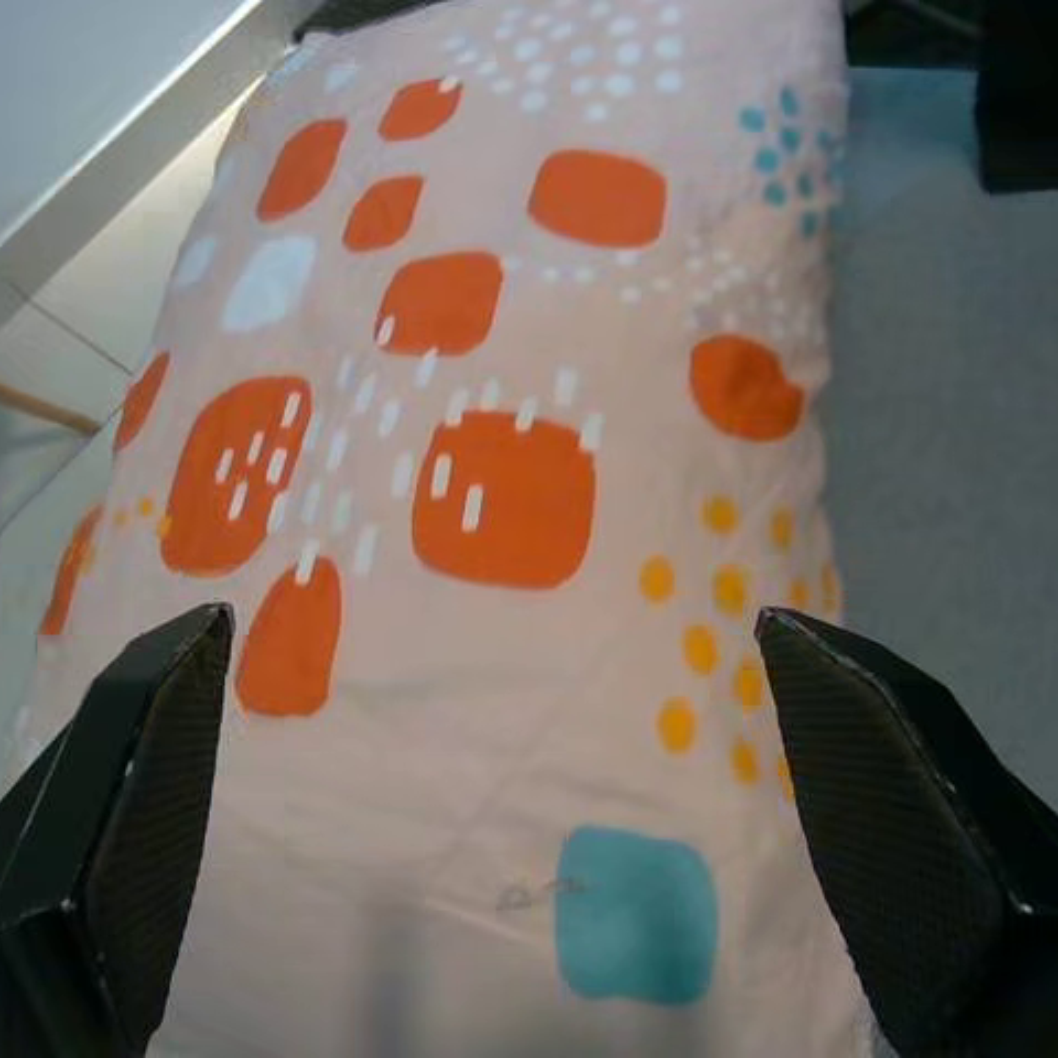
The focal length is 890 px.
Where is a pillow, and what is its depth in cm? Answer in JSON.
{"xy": [466, 417], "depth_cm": 32.7}
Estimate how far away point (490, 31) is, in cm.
47.1
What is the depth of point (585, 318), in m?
0.35
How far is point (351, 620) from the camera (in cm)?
30.3
